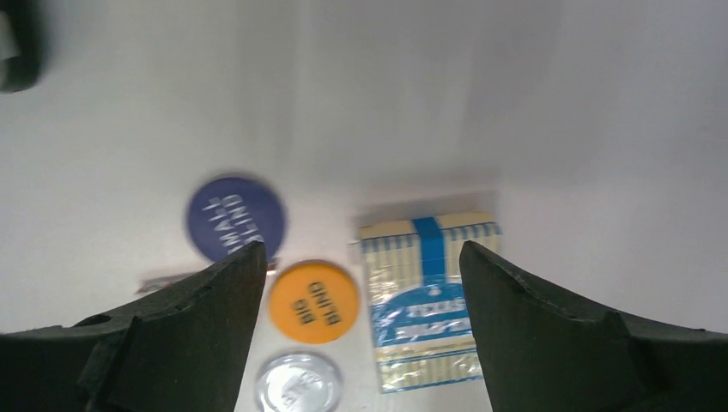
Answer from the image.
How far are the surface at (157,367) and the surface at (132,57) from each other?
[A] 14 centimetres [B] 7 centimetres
[A] 14 centimetres
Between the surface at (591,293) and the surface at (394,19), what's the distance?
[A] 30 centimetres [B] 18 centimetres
[B] 18 centimetres
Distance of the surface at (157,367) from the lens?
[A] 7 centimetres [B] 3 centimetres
[A] 7 centimetres
